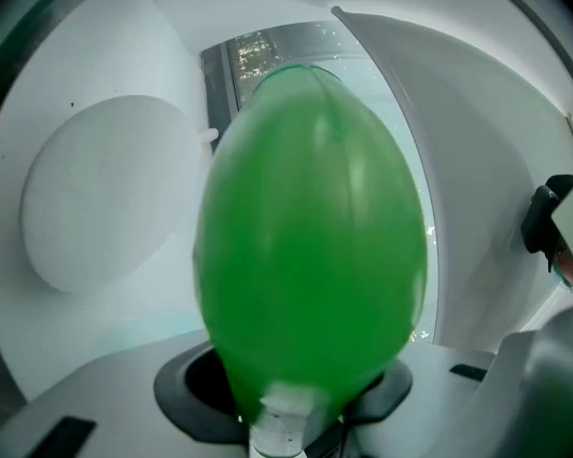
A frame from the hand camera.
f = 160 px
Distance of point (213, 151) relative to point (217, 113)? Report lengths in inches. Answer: 3.8 inches.
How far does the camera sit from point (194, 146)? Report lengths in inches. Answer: 9.2 inches.
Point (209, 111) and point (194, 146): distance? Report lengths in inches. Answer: 4.9 inches.
